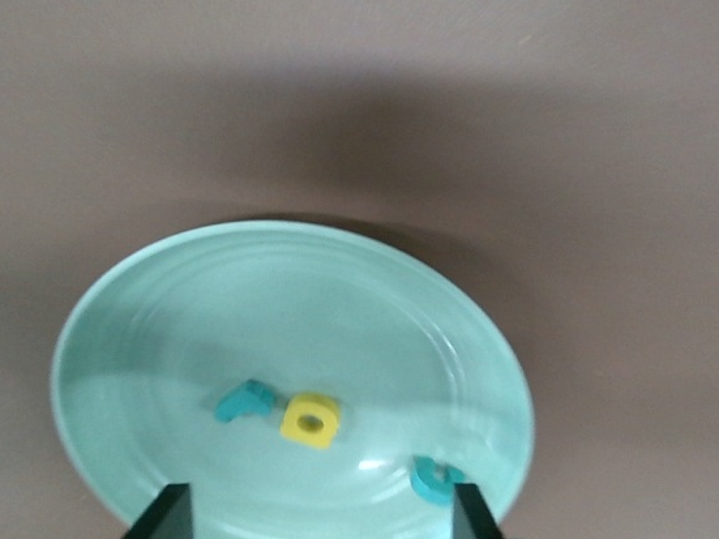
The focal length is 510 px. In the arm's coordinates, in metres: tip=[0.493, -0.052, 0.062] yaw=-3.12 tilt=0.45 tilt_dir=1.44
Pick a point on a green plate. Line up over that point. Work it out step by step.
Green plate: pixel (291, 306)
Spot straight below the gripper: (340, 377)
Offset right in the picture ≈ -0.019 m
Offset up in the picture ≈ 0.034 m
Picture right, in the arm's axes = (cos(yaw), sin(yaw)) = (cos(-3.12), sin(-3.12)) = (-1.000, -0.022)
Picture up, in the arm's axes = (-sin(yaw), cos(yaw)) = (0.022, -1.000)
Move = offset right × picture right + offset up × picture up = -0.019 × (-1.000, -0.022) + 0.034 × (0.022, -1.000) = (0.020, -0.034) m
Target = tip + move = (0.493, -0.052) + (0.020, -0.034) = (0.513, -0.086) m
Length of the move = √(0.020² + (-0.034)²) = 0.039 m
Lined up before moving (within 0.02 m)? 0.039 ≥ 0.02, so no
